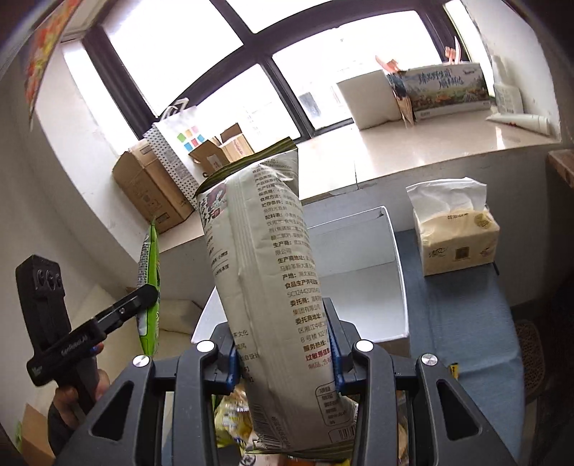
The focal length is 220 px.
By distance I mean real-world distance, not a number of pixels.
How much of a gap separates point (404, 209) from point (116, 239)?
3.316 feet

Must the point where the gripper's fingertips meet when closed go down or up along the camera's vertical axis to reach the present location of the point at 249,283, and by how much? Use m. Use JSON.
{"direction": "up", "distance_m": 0.022}

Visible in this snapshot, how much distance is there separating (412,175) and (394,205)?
0.070 metres

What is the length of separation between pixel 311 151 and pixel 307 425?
2.340 feet

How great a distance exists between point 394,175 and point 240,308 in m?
0.361

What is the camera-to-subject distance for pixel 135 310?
0.156 meters

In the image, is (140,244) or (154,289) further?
(140,244)

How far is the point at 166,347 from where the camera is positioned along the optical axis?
3.030 feet

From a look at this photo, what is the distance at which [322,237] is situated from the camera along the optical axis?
364mm

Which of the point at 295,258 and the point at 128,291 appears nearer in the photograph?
the point at 295,258

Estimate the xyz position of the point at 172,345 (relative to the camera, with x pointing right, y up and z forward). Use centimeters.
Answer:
(-54.4, -48.1, 91.4)

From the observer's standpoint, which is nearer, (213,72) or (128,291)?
(213,72)

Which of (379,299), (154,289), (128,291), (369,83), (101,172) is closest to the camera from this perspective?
(154,289)

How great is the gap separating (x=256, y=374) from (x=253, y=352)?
0.034ft

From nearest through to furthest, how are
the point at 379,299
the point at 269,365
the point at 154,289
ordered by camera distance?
the point at 269,365 → the point at 154,289 → the point at 379,299

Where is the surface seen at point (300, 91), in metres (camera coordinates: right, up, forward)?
(0.072, 0.638, 0.731)

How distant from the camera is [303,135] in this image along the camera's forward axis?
841 mm

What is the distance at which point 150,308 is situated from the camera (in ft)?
0.552

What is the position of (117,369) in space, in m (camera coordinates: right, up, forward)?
(-0.948, -0.693, 0.852)

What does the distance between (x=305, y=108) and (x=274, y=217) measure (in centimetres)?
88.9

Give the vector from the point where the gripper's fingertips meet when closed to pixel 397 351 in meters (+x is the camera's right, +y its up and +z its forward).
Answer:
(0.116, -0.069, 0.056)

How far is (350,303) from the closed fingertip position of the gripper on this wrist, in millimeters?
249

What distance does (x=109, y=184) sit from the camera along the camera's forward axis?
2.386 ft

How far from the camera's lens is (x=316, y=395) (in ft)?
0.239

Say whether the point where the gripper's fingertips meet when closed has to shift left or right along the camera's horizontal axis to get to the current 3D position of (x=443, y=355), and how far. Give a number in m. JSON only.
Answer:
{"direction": "right", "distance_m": 0.207}

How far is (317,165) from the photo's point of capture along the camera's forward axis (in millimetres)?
537

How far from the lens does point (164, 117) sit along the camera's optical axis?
0.676 metres
